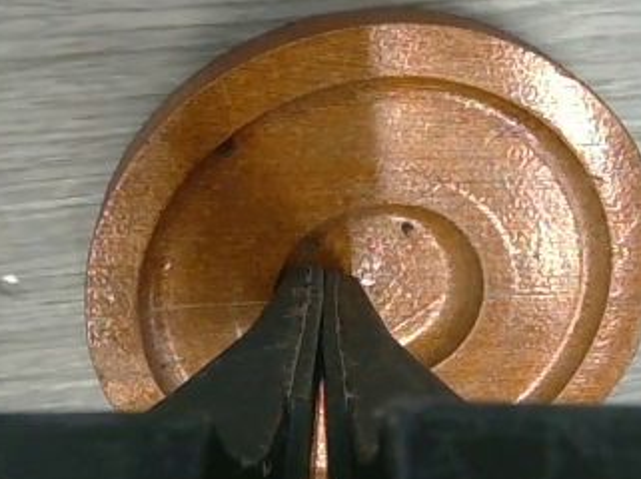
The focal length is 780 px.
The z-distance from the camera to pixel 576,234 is 14.4 cm.
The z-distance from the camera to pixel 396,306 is 15.0 cm.
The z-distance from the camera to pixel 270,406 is 8.2 cm.
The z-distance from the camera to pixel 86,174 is 13.9 cm.
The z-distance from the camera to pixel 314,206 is 13.9 cm.
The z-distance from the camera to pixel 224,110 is 12.7 cm.
